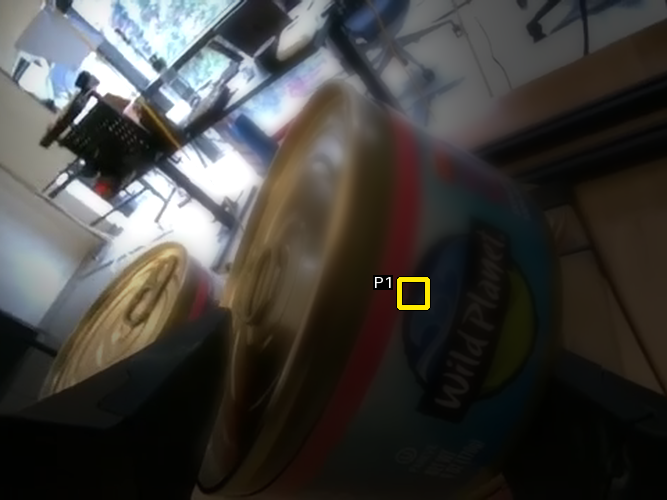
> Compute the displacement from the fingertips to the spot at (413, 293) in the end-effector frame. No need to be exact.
1 centimeter right, 3 centimeters up and 3 centimeters back, gripper frame.
